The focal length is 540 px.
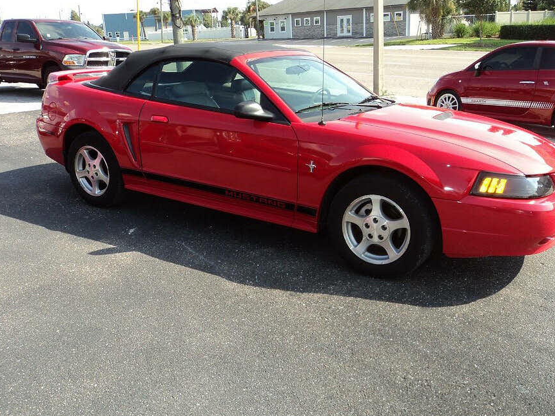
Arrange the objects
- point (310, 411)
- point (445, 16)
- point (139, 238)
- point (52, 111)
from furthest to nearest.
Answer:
point (445, 16)
point (52, 111)
point (139, 238)
point (310, 411)

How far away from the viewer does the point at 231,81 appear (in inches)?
170

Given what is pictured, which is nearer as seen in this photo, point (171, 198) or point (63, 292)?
point (63, 292)

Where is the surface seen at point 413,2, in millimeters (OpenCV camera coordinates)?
(10922, -16487, 43133)

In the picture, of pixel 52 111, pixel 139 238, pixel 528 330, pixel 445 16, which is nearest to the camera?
pixel 528 330

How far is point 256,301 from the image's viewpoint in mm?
3532

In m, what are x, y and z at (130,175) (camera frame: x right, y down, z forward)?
(-1.33, -0.29, 4.94)

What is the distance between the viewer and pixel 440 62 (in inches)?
872

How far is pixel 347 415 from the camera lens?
8.22ft

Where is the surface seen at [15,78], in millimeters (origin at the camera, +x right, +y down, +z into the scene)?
(-6534, -3238, 13601)

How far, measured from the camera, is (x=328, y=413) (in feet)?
8.26

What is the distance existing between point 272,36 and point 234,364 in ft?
218

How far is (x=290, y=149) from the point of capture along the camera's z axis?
12.8 feet

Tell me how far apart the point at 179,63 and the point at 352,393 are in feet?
10.5

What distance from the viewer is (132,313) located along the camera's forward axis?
3.41 meters

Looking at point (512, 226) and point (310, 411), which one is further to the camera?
point (512, 226)

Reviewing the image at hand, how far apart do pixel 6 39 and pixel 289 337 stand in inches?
527

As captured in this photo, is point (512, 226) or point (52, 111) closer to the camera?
point (512, 226)

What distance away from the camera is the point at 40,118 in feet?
18.5

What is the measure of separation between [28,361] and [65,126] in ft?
9.57

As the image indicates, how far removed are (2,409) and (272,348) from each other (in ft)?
4.38

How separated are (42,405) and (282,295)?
1.56m

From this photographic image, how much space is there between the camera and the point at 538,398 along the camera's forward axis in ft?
8.48
